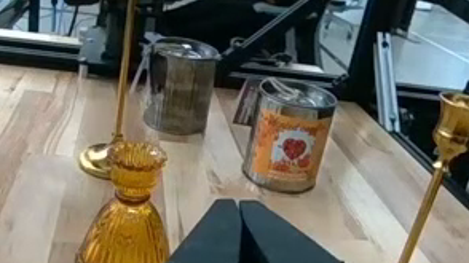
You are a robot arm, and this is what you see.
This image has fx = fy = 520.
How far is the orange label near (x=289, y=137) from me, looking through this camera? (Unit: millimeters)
488
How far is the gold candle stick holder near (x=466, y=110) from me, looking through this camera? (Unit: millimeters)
299
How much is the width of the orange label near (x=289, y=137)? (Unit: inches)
2.6
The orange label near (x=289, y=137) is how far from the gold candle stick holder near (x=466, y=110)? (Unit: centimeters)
20.1
